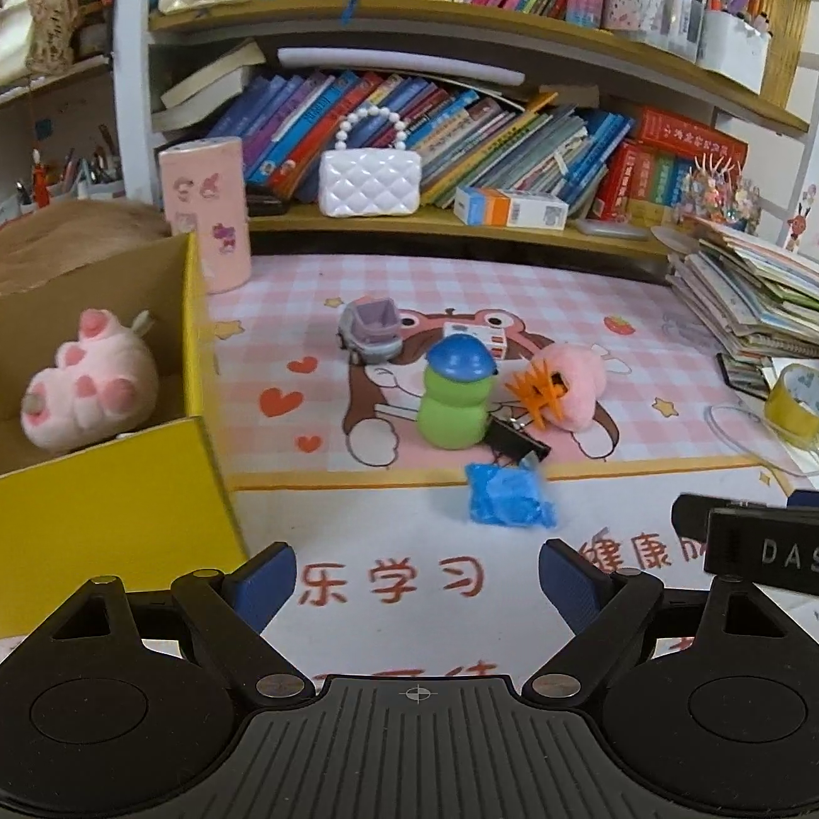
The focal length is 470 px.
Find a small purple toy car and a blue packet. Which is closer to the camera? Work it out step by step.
Small purple toy car: at (370, 322), depth: about 37.0 cm
Blue packet: at (506, 496), depth: about 26.2 cm
Comparison: 26.2 < 37.0
Closer: blue packet
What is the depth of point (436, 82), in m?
0.479
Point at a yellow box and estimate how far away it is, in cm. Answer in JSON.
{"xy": [38, 513], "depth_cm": 13.5}
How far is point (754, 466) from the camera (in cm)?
32.7
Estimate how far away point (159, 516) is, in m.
0.166
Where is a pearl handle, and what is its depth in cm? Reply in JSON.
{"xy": [363, 112], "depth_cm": 46.5}
